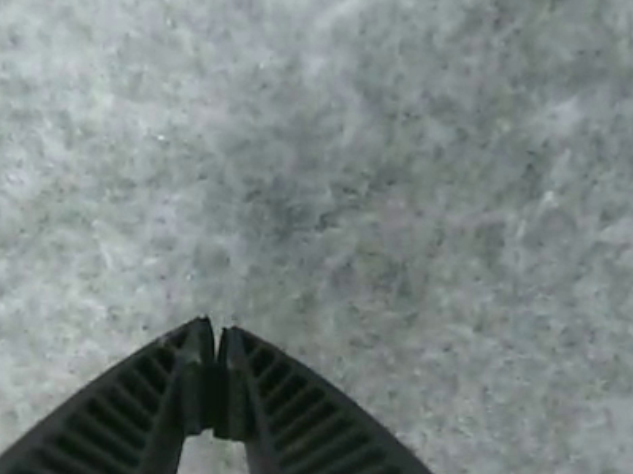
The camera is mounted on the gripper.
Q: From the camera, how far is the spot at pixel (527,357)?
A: Maybe 14.4 cm.
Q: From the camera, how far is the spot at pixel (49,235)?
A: Maybe 13.1 cm.
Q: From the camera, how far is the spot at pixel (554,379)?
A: Maybe 14.5 cm.
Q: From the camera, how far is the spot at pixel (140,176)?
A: Maybe 13.1 cm.
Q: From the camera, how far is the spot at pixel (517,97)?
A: Maybe 13.4 cm.
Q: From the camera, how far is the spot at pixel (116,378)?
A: Maybe 10.8 cm.
